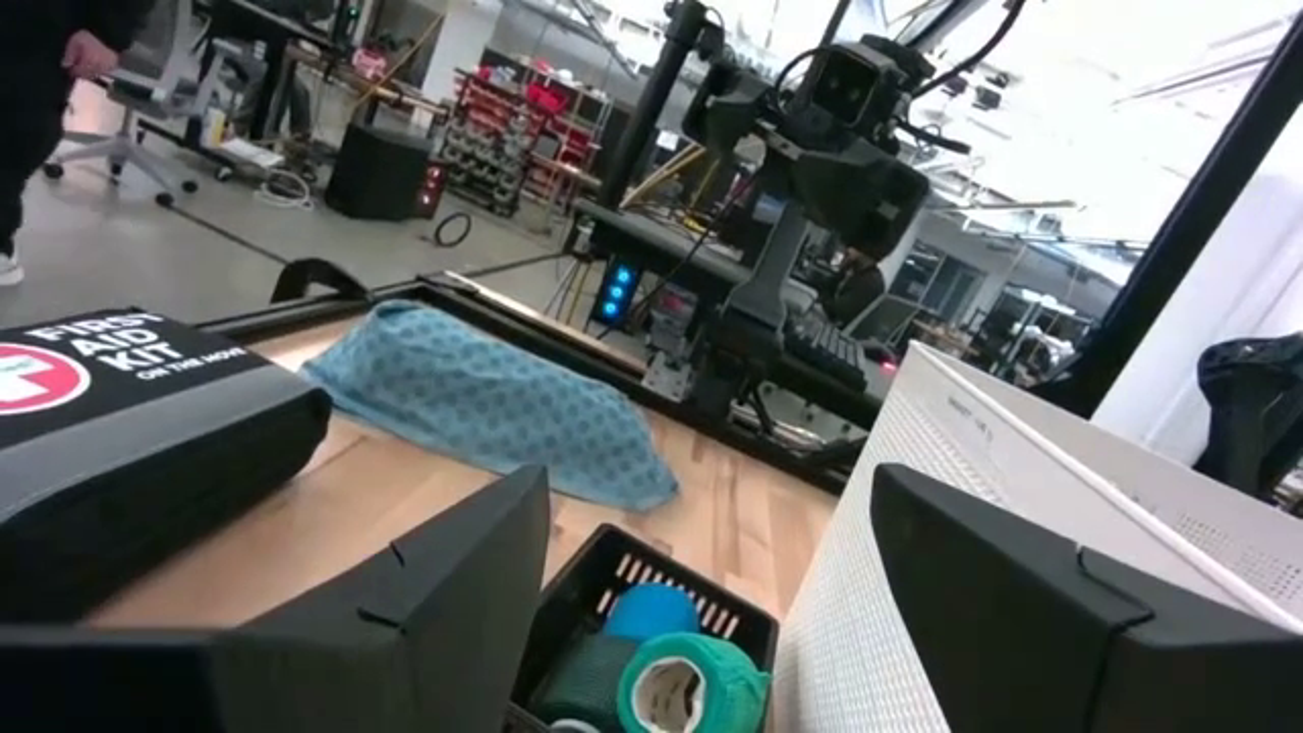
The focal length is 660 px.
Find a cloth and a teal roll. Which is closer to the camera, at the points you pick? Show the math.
Cloth: at (428, 377), depth ≈ 47.7 cm
Teal roll: at (695, 689), depth ≈ 26.3 cm
Compare the depths: 26.3 < 47.7
Answer: teal roll
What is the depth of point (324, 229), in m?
4.005
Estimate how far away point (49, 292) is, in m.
2.115
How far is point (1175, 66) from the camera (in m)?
3.971
